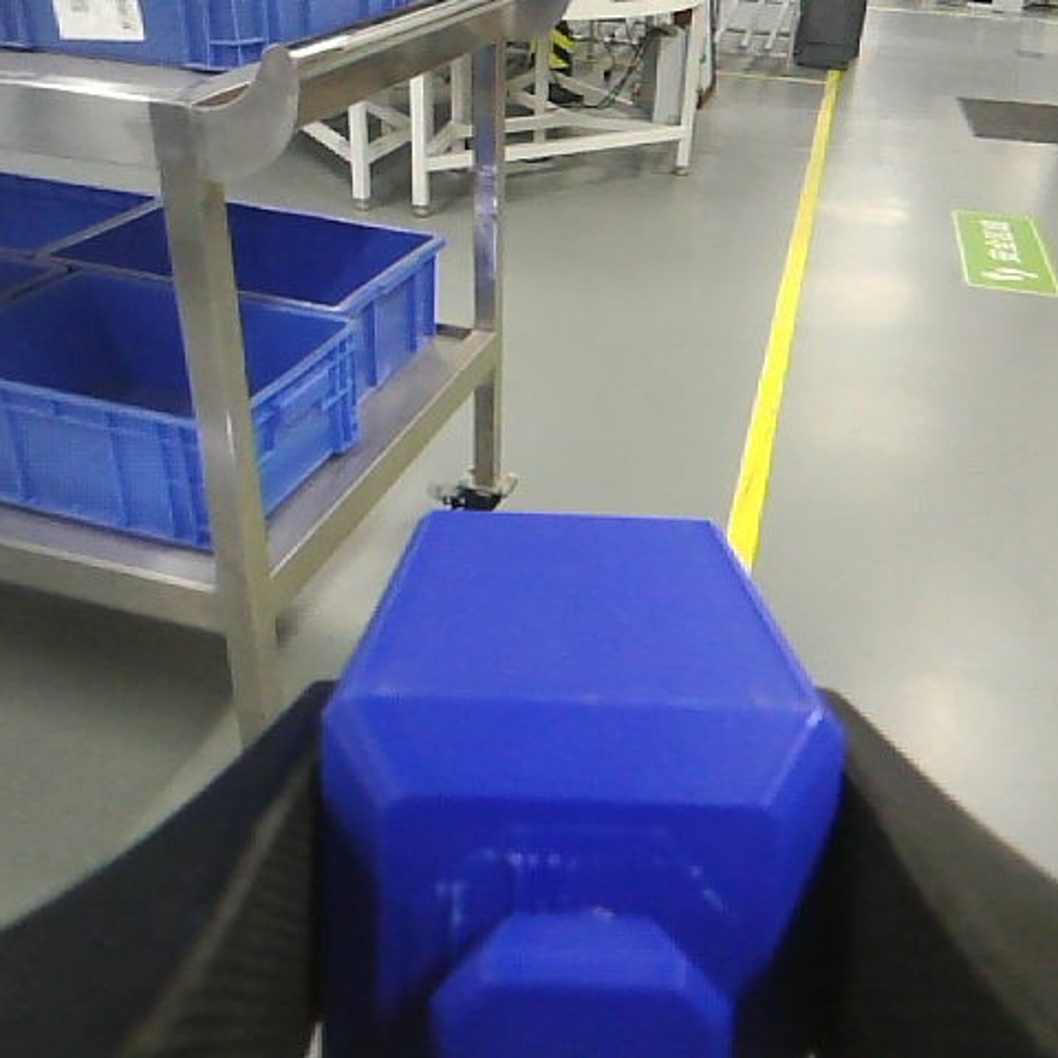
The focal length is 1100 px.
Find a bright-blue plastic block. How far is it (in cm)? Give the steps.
Pixel: (576, 721)
Edges: (325, 786), (838, 778)
Size in the image = sqrt((838 - 325)^2 + (786 - 778)^2) = 513 px
Real size: about 4.4 cm
Distance from the camera = focal length * real size / size in the image = 1100 * 4.4 / 513 = 9.4 cm
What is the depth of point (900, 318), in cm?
289.9
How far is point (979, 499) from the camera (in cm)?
213.6
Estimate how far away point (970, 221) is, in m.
3.628
